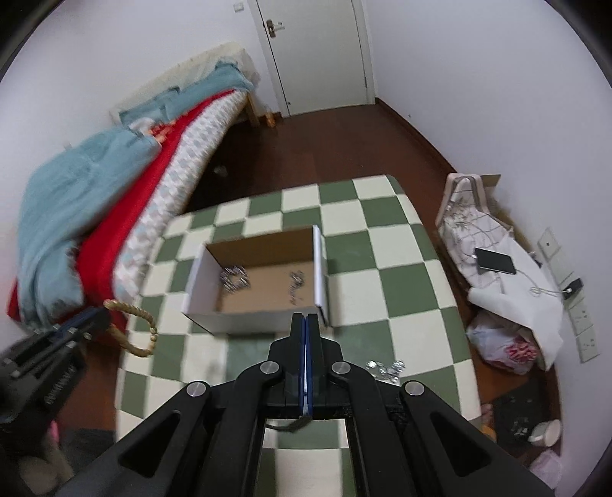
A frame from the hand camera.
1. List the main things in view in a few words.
bed, door, open box, chains, checkered surface, phone, wall sockets
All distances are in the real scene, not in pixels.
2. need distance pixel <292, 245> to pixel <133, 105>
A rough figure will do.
256 cm.
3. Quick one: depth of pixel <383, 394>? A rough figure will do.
6 cm.
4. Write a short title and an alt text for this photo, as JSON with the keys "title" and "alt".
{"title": "Open Box on a Checkered Surface", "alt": "A bedroom seen from above a robot gripper, with an open box holding chains on a green and white checkered surface, a bed on the left and a closed door at the back."}
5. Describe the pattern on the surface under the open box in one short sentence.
It has a checkered pattern of green and white squares.
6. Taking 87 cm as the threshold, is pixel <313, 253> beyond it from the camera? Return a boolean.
False
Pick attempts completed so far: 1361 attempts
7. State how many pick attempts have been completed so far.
1361 attempts
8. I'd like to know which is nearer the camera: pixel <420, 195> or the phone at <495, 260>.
The phone at <495, 260>.
